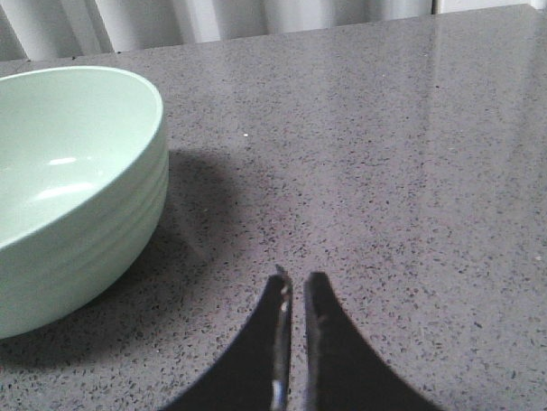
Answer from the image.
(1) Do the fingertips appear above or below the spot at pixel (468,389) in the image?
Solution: Above.
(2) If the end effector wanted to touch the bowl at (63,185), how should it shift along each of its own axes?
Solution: Left 17.0 centimetres / down 4.8 centimetres / forward 21.9 centimetres.
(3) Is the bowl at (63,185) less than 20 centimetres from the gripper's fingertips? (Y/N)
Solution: N.
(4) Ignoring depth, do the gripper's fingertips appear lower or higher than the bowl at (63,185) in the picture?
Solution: Lower.
